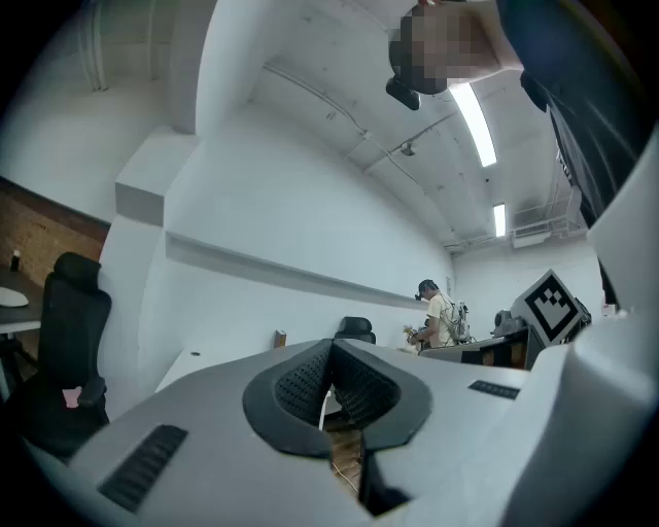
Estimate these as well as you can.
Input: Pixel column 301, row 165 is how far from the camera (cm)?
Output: 137.3 centimetres
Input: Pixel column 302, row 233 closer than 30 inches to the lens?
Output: no
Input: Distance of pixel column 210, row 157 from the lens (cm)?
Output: 86.5 centimetres
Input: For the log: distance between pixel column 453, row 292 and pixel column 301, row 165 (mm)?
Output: 4877 millimetres
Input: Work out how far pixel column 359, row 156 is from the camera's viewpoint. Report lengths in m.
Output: 1.796 metres
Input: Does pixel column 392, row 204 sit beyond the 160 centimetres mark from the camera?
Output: yes
